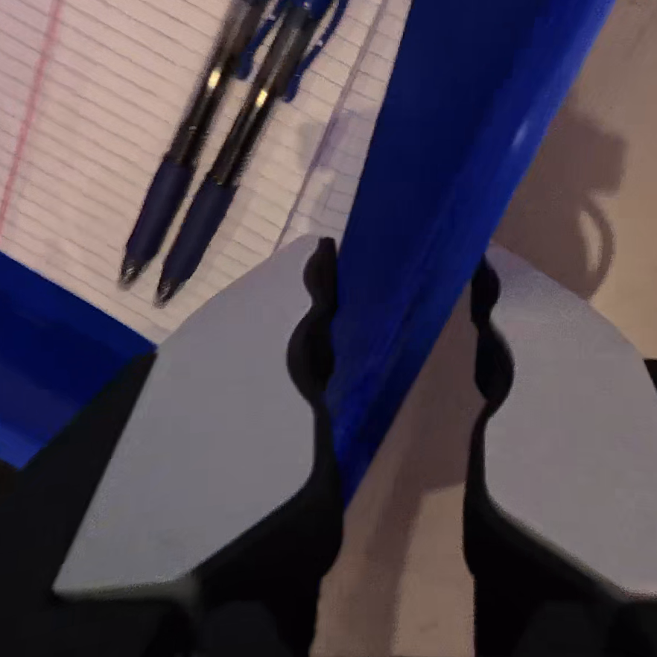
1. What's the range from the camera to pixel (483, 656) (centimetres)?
24.5 centimetres.
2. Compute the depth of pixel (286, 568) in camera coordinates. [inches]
2.8 inches.
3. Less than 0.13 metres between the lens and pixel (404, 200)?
No.
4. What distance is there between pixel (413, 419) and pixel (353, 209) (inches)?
3.2 inches.
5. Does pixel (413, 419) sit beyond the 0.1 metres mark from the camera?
Yes.
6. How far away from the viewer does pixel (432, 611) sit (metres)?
0.248 metres.
